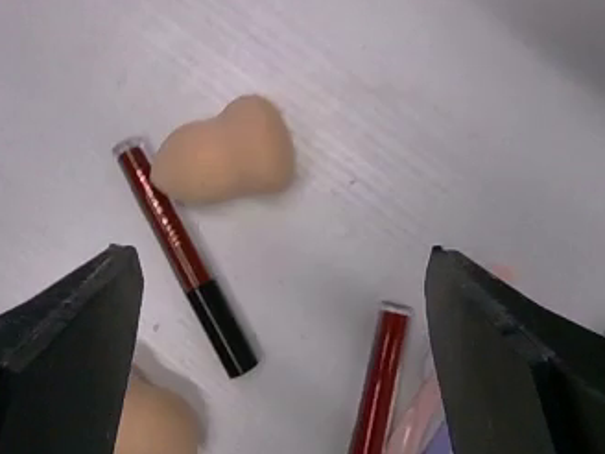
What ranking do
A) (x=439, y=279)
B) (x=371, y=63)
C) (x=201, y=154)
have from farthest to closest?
(x=371, y=63), (x=201, y=154), (x=439, y=279)

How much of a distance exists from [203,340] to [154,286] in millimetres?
30

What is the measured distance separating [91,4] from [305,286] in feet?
0.483

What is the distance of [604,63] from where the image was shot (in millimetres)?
295

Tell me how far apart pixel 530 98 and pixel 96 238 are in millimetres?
186

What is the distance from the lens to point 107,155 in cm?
29.7

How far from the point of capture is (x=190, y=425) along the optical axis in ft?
0.929

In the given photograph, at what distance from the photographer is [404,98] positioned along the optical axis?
296mm

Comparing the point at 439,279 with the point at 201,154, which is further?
the point at 201,154

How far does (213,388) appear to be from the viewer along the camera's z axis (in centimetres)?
29.8

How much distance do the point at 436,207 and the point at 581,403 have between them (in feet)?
0.742

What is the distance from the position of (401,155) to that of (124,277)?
17.9cm

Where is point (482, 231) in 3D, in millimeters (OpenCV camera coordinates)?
(72, 1, 296)

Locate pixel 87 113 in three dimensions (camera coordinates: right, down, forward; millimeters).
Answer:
(-89, -47, 296)

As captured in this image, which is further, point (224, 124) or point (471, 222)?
point (471, 222)

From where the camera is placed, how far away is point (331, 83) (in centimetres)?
29.6

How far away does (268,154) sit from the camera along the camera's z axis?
268 mm

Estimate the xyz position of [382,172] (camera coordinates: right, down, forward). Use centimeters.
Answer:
(3.2, -2.2, 29.6)

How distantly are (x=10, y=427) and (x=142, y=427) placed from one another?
19.5 cm

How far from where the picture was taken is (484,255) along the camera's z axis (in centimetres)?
29.6

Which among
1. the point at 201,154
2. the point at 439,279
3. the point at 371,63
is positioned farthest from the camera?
the point at 371,63

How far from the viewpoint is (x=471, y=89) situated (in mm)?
295

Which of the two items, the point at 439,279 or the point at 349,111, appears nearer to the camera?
the point at 439,279
